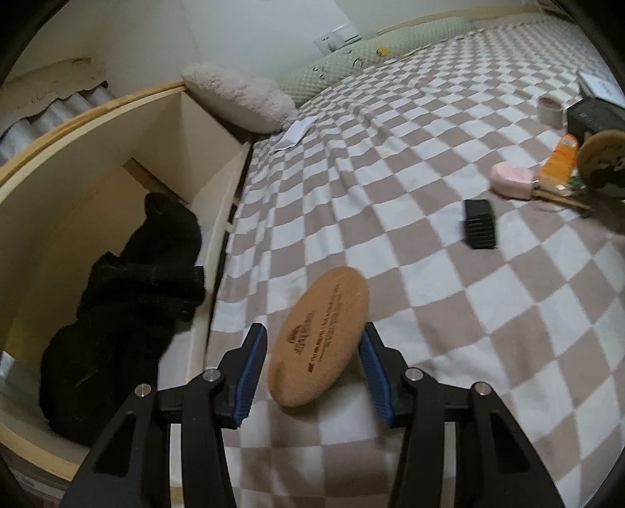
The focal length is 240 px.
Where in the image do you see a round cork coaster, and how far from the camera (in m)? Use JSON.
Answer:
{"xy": [322, 334], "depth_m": 0.120}

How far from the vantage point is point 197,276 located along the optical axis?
0.705 feet

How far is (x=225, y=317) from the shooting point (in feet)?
0.768

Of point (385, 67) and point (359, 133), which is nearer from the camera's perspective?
point (359, 133)

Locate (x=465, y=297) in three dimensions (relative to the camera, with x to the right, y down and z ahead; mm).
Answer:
(100, 19, 131)

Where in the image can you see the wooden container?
[97,129]

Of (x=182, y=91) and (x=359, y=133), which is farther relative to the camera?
(x=182, y=91)

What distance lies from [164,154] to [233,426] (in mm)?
701

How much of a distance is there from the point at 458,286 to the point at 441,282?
13 mm

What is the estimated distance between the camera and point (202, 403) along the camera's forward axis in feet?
0.207

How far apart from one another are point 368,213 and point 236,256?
0.166 meters

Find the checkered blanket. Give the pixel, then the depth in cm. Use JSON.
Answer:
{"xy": [429, 273], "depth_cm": 15.5}

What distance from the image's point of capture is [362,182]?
25.1 cm

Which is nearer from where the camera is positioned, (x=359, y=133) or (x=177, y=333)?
(x=177, y=333)

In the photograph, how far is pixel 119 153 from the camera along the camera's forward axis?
363 mm

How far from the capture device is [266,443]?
138 mm

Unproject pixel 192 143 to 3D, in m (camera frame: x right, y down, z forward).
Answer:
(-0.314, -0.331, 0.524)

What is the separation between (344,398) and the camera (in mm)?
133

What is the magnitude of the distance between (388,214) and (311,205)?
9.9cm

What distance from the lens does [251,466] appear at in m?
0.131
